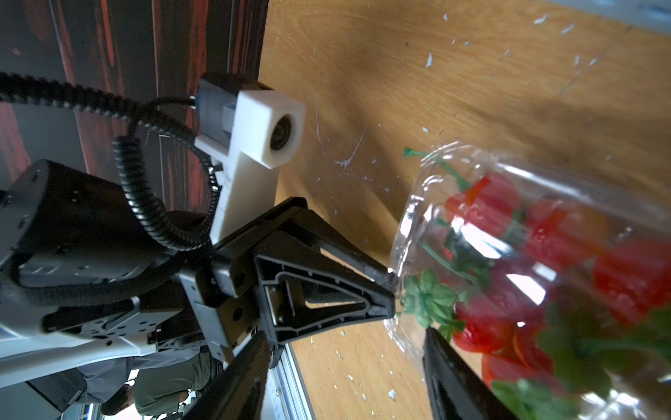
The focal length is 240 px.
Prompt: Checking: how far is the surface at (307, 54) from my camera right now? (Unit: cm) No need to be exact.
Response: 27 cm.

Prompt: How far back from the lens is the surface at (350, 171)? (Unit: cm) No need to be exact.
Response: 21 cm.

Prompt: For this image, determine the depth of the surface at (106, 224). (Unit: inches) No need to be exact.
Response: 5 in.

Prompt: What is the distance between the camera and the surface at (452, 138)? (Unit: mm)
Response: 132 mm.

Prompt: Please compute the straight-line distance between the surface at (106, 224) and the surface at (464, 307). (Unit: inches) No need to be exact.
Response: 7 in.

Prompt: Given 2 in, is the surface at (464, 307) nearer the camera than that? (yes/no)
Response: No.

